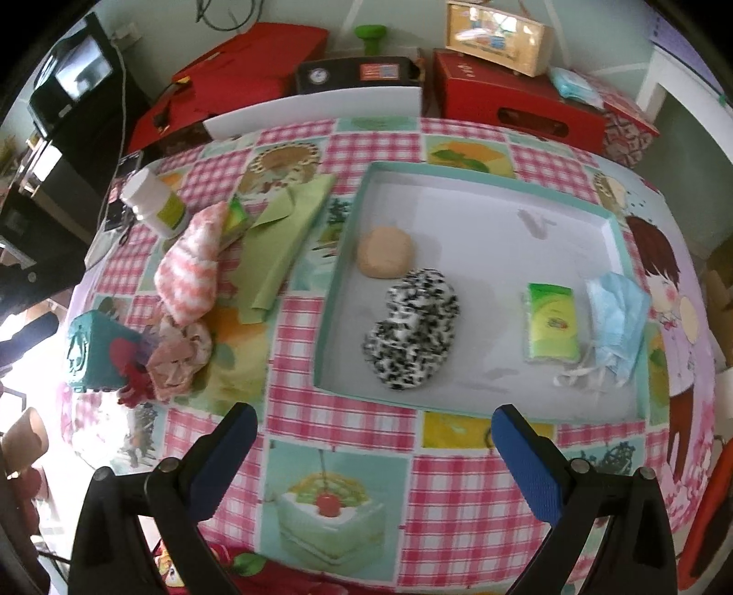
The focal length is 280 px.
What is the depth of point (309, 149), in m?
0.318
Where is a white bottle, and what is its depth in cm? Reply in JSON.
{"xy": [154, 202], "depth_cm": 24.0}
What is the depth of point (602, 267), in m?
0.225
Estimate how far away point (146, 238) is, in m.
0.313
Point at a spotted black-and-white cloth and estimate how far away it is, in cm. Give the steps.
Pixel: (415, 341)
Edge pixels: (386, 386), (442, 274)
Size in the image = √((442 - 386)² + (386 - 274)²) = 125 px
Actual size ≈ 9.4 cm
Distance from the camera = focal length × actual size / size in the image = 280 × 9.4 / 125 = 21.1 cm
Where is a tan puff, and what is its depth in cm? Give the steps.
Pixel: (386, 252)
Edge pixels: (357, 252), (414, 252)
Size in the image = 414 - 357 = 57 px
Actual size ≈ 4.9 cm
Distance from the camera = focal length × actual size / size in the image = 280 × 4.9 / 57 = 24.1 cm
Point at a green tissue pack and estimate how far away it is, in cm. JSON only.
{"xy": [551, 323], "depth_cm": 18.8}
